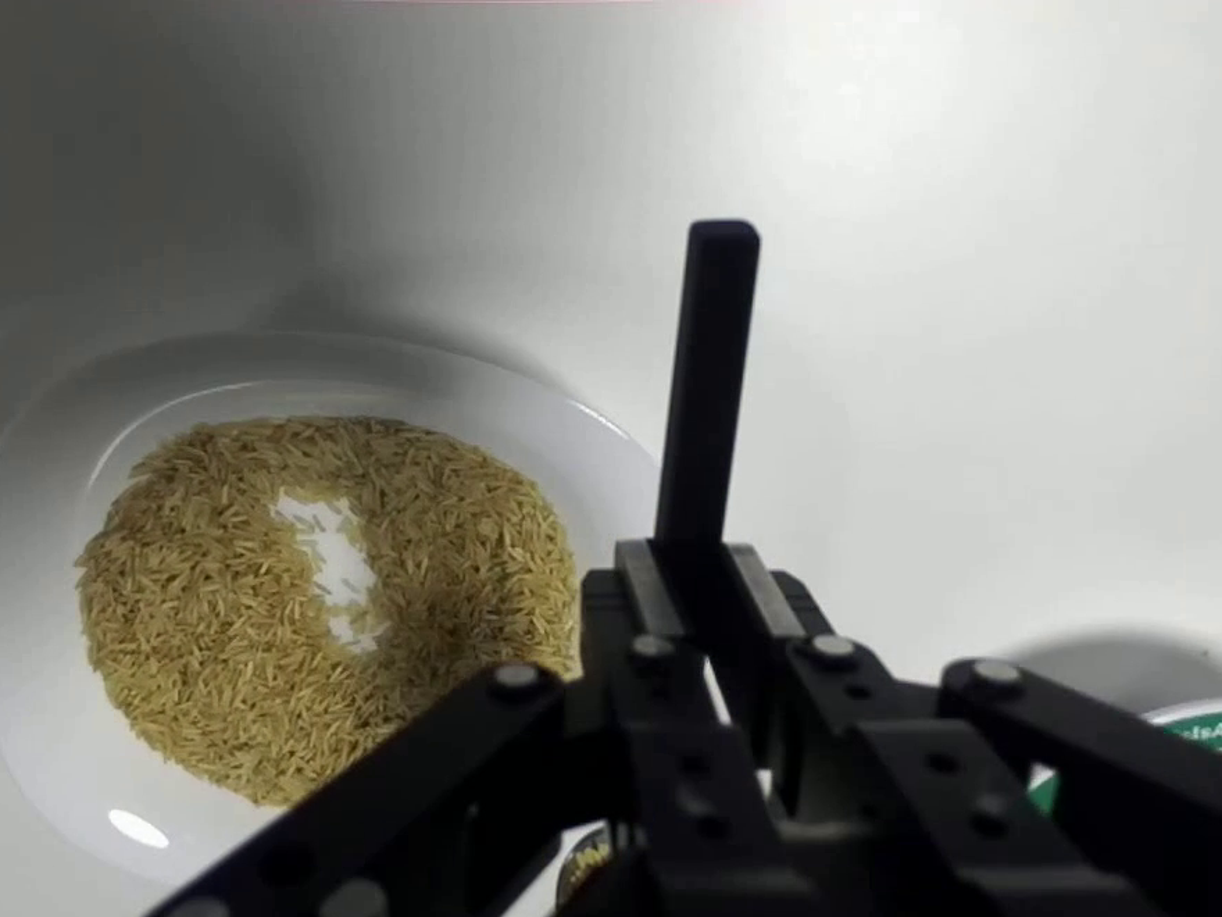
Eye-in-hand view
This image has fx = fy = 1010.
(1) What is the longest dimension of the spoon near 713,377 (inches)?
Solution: Around 2.1 in
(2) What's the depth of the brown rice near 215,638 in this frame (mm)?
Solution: Around 325 mm
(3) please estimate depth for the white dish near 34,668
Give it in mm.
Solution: Around 318 mm
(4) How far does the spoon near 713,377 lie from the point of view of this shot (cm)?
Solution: Around 15.8 cm
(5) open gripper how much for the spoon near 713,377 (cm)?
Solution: Around 1.1 cm
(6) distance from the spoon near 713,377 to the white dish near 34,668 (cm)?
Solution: Around 25.4 cm
